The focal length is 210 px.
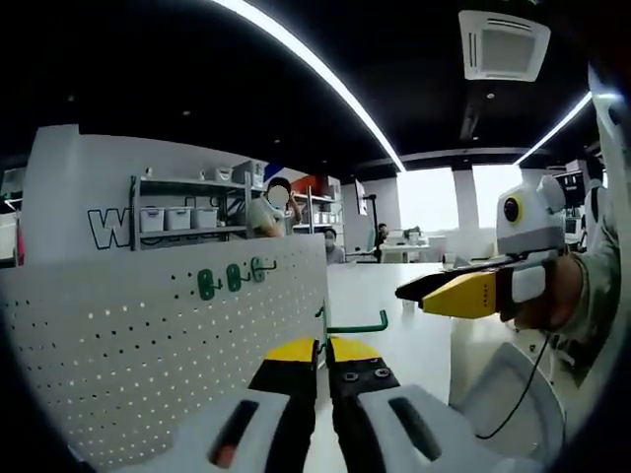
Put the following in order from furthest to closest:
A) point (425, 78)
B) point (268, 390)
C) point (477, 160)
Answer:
point (477, 160), point (425, 78), point (268, 390)

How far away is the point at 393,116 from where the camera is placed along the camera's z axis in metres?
3.039

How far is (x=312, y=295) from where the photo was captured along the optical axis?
49.4cm

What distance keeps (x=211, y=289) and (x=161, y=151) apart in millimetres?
2936

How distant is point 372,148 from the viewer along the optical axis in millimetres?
4434

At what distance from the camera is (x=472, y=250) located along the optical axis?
4584 millimetres

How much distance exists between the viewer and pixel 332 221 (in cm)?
481.5

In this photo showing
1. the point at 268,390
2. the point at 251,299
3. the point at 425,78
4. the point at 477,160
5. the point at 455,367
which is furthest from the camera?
the point at 477,160

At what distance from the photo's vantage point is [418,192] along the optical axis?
537.0cm

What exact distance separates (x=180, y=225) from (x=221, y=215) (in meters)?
1.173

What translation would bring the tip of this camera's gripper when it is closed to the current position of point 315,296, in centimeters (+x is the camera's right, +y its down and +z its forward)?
(-0.5, 8.7, 38.3)

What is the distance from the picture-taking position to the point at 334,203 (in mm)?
5017

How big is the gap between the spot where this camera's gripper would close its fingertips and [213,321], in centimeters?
22.0

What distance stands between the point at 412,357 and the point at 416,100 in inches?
134.65

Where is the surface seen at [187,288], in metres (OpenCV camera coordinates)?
(-0.175, 0.063, 0.235)

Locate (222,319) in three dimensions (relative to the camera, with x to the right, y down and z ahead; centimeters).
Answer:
(-14.7, 12.0, 27.8)

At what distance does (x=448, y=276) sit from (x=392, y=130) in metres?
4.320

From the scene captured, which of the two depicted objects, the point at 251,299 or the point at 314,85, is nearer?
the point at 251,299

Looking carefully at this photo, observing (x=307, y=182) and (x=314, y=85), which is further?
(x=307, y=182)

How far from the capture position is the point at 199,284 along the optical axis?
0.251 metres

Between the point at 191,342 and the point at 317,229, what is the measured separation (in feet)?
13.416

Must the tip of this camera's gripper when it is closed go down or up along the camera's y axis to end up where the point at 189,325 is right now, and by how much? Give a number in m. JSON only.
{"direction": "down", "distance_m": 0.066}

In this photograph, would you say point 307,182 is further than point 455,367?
Yes

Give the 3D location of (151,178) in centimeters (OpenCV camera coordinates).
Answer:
(-169.7, -62.8, 154.1)

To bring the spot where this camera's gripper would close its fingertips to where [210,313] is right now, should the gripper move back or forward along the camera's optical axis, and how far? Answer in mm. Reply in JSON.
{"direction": "forward", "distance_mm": 138}

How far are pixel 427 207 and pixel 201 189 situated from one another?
540.3 cm

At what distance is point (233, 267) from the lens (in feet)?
0.999
